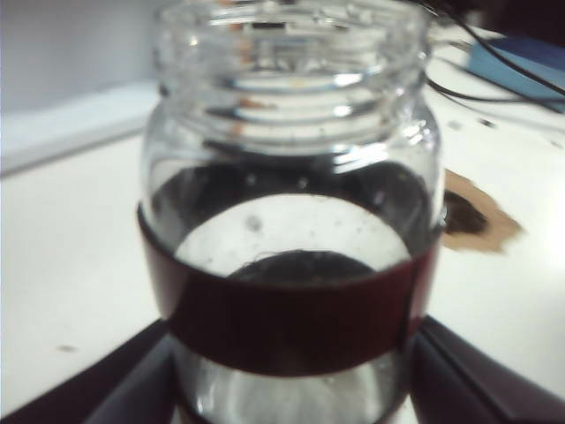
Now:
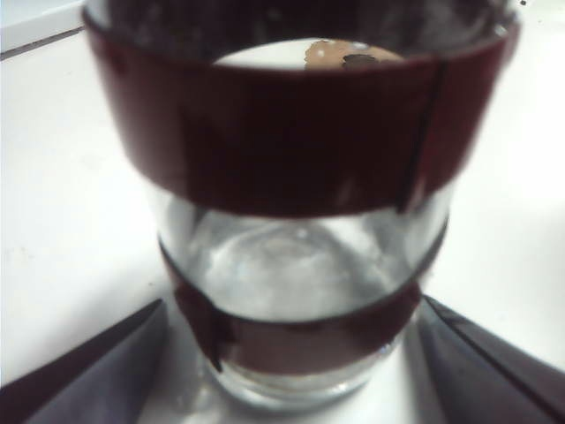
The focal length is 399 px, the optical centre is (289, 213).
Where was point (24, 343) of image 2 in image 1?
out of view
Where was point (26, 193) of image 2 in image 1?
[143, 316]
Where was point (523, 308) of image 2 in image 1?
out of view
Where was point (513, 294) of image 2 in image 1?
out of view
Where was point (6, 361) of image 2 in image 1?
out of view
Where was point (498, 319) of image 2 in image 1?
out of view
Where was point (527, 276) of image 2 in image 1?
out of view
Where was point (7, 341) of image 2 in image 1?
out of view
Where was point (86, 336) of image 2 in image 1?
out of view
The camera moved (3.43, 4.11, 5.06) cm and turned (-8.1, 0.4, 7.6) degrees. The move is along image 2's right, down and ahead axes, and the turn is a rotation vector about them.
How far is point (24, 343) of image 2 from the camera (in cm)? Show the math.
In image 1: out of view, so can't triangulate
Depth by eye ≈ 11.8 cm
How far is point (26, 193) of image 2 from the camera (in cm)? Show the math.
In image 1: (143, 316)
Lens distortion: small
With the camera's turn undone = (143, 316) rotated by (8.1, -0.4, -7.6) degrees = (155, 276)
Disparity in x = 155 - 26 = 129 px
Pixels from centre = 155 - 289 = -134 px
Depth = (focal length * move right - pixels from centre * move ahead) / disparity = (399 * 3.43 - (-134) * 5.06) / 129 = (1368.57 - (-678.04)) / 129 = 2046.61 / 129 = 15.9 cm
